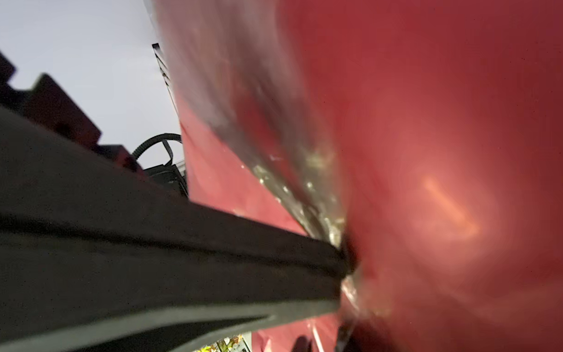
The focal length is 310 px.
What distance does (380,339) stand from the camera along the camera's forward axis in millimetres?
75

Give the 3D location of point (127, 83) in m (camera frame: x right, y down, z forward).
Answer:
(-0.301, -0.173, 0.667)

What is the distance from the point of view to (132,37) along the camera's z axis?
61.0 centimetres

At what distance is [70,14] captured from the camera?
21.17 inches

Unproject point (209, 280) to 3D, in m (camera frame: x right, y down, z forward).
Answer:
(-0.012, 0.017, 0.057)

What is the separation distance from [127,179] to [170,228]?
0.012 meters

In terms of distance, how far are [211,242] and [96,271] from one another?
18 millimetres

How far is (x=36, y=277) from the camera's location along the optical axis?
0.051 m

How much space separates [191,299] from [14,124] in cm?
4.3

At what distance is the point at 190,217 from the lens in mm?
62

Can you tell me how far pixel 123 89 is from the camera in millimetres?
672

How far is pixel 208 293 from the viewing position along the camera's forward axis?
0.056 metres

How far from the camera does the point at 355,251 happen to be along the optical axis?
0.068 meters

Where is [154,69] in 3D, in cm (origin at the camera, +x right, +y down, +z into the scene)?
(-25.3, -20.5, 67.8)

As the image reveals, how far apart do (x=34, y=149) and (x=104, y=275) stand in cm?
2.5

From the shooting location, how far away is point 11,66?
0.305 ft

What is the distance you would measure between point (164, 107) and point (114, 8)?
0.222m
